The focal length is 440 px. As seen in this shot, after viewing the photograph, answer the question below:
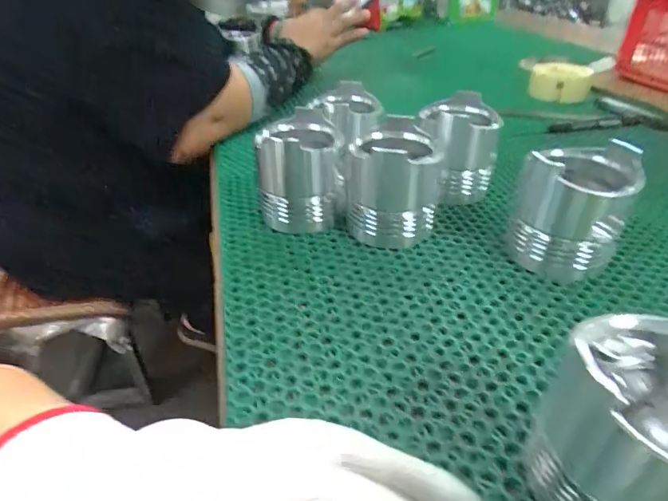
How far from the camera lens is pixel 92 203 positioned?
73.2 centimetres

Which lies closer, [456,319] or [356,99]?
[456,319]

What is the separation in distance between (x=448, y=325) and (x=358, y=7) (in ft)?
2.18

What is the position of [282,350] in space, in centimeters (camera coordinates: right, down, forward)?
(-3.7, 7.1, 31.4)

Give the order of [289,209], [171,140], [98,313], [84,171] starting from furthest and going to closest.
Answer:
[98,313]
[84,171]
[171,140]
[289,209]

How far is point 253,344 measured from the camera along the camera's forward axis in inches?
12.51

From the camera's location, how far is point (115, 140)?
0.63 m

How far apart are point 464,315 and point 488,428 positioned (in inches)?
3.67

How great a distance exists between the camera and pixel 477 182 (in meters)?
0.46

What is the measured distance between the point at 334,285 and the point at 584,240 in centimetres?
20.1

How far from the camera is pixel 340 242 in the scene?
1.384 ft

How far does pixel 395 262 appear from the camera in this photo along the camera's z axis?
396 mm

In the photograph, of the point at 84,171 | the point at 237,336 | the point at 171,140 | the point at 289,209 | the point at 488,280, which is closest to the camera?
the point at 237,336

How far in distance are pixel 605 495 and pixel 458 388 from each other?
98 millimetres

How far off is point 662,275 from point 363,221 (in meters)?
0.26

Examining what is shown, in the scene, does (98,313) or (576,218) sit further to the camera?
(98,313)

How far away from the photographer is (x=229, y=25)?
0.85 m

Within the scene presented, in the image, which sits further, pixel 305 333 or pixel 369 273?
pixel 369 273

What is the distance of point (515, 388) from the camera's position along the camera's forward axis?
0.28m

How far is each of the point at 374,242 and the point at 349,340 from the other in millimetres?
120

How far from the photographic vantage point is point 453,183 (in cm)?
47.0

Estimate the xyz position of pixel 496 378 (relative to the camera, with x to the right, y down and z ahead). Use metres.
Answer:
(0.106, 0.083, 0.289)

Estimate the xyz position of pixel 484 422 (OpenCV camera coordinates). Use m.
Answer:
(0.090, 0.103, 0.265)
